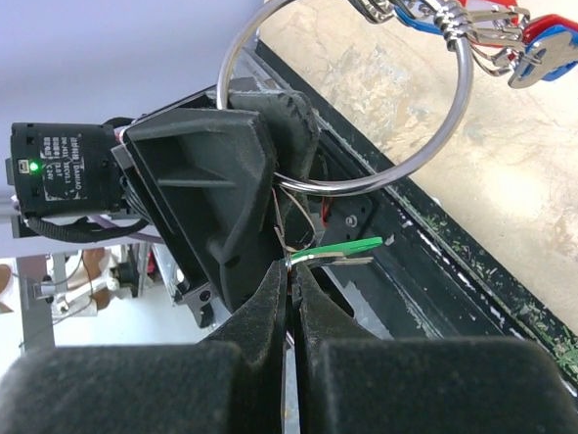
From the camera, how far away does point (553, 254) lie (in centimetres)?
26.8

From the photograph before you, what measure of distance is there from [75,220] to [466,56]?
9.49 inches

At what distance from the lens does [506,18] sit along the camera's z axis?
0.127 meters

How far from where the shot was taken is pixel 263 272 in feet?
0.591

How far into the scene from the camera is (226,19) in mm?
587

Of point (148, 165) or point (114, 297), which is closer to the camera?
point (148, 165)

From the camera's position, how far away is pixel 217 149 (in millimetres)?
125

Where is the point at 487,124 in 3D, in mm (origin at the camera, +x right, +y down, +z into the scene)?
(157, -73, 301)

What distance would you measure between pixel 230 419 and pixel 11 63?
63.4 centimetres

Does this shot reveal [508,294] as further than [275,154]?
Yes

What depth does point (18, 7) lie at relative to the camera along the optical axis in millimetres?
471

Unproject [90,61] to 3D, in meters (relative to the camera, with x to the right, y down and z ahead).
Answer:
(-0.283, -0.222, 0.547)

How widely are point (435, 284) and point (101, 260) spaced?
1.589 meters

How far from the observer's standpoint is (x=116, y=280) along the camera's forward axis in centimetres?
155.4

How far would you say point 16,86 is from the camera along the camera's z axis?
20.78 inches

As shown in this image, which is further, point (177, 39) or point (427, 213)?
point (177, 39)
